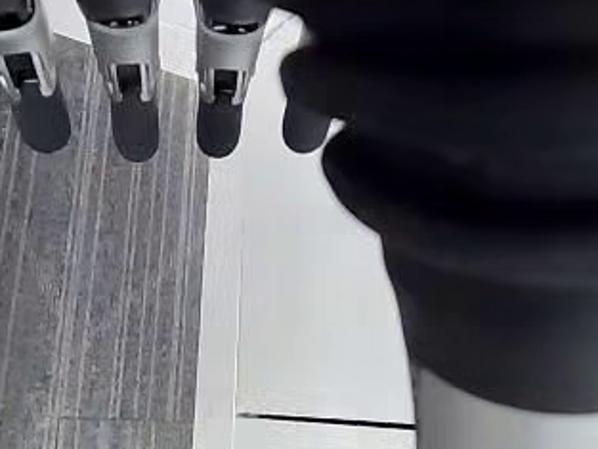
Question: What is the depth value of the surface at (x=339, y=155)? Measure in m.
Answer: 0.076 metres.

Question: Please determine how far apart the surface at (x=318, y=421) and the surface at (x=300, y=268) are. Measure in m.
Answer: 0.145 metres.

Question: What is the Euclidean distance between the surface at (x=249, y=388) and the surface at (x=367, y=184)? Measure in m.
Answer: 0.611 metres.

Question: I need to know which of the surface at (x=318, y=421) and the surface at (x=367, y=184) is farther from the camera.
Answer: The surface at (x=318, y=421).

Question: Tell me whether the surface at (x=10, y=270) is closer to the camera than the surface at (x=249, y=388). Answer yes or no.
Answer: Yes.

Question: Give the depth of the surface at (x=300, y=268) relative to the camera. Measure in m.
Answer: 0.594 metres.

